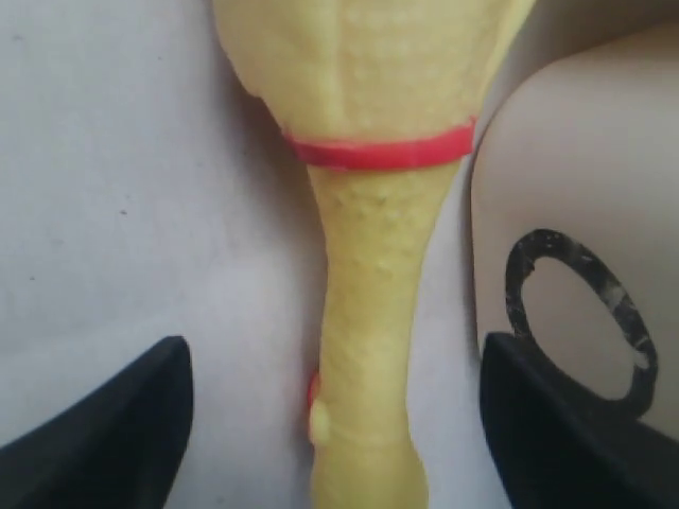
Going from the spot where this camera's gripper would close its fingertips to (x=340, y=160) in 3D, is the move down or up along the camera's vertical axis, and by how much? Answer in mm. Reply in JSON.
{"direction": "up", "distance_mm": 48}

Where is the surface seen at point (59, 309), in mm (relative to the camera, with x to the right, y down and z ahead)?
(-72, 20, 137)

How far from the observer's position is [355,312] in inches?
5.49

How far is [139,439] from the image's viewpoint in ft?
0.29

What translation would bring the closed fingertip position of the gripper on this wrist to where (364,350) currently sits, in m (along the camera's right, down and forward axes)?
(0.008, 0.001, 0.024)

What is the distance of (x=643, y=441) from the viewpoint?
74 millimetres

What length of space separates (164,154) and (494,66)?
0.283 ft

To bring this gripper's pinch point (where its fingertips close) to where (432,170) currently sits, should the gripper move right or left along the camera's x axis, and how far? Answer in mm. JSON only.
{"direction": "right", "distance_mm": 22}

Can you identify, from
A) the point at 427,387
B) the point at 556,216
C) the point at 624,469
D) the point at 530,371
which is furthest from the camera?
the point at 427,387

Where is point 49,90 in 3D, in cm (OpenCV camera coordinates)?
(-6.6, -3.3, 12.1)

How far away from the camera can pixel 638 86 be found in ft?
0.51

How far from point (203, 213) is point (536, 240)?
109mm

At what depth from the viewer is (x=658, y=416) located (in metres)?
0.16

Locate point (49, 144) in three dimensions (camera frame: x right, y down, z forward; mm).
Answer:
(-68, -21, 124)

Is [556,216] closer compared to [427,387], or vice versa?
[556,216]

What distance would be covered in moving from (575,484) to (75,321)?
0.401 ft

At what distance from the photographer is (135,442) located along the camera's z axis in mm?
88

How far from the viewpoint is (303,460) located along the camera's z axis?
203 mm

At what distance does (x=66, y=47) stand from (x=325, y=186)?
0.219 ft

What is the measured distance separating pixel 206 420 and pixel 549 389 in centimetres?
12.0

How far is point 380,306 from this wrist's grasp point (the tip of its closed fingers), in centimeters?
2.4

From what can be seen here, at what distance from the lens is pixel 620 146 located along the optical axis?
15.4 cm

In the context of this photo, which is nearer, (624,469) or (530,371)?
(624,469)

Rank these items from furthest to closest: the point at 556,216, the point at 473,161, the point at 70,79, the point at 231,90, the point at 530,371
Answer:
1. the point at 473,161
2. the point at 556,216
3. the point at 231,90
4. the point at 70,79
5. the point at 530,371

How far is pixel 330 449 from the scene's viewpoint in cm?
15.7

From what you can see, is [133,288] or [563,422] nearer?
[563,422]
